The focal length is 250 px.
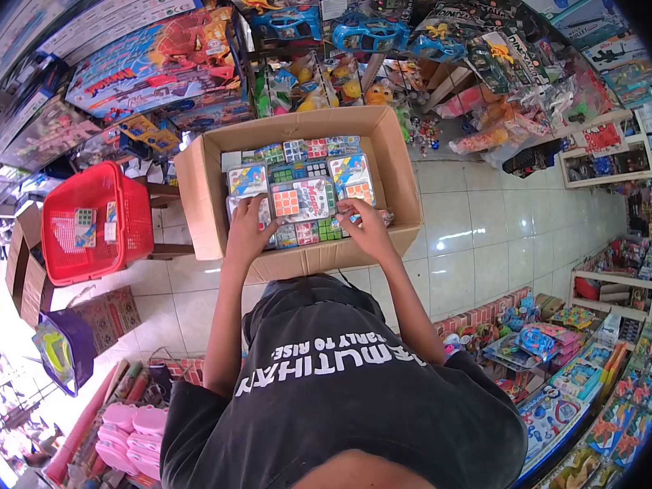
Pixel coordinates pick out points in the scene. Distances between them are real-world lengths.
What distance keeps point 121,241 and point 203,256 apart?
0.22 metres

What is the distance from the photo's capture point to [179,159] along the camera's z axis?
53.7 cm

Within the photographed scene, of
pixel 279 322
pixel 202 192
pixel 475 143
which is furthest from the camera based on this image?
pixel 475 143

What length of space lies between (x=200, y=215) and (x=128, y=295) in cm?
124.3

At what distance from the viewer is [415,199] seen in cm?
56.0

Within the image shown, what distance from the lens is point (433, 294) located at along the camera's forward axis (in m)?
1.50

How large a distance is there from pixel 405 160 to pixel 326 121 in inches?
8.50

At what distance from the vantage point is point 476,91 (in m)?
0.90

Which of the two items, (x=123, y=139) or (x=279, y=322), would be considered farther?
(x=123, y=139)

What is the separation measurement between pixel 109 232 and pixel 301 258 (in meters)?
0.63

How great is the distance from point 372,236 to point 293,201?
0.20 metres

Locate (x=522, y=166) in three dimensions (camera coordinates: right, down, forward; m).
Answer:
(1.286, -0.503, 1.195)

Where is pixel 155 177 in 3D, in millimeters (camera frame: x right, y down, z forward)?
(-917, -370, 1096)

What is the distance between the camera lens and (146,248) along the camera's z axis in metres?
0.64

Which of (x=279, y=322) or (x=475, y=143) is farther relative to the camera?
(x=475, y=143)

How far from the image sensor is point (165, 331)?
1.31 m

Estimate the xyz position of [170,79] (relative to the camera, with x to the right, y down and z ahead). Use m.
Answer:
(-0.322, -0.353, 0.366)

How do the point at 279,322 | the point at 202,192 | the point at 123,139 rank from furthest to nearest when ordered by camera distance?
the point at 123,139
the point at 202,192
the point at 279,322

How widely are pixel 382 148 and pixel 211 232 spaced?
50.8cm

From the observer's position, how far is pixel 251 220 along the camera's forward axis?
16.93 inches

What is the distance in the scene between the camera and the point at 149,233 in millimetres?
634

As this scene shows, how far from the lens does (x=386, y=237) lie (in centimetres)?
45.7
